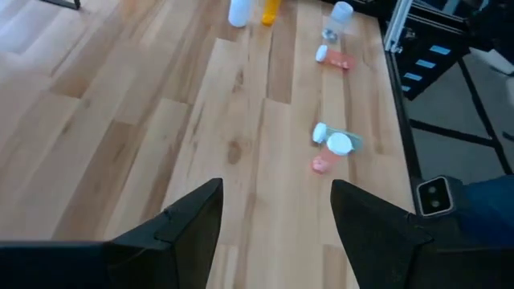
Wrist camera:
The forward offset of the pink bottle located at (x=338, y=148) from the gripper's fingertips along the approach axis is 17.7cm.
To line the gripper up with the pink bottle located at (x=338, y=148), it needs to move 7.9cm right.
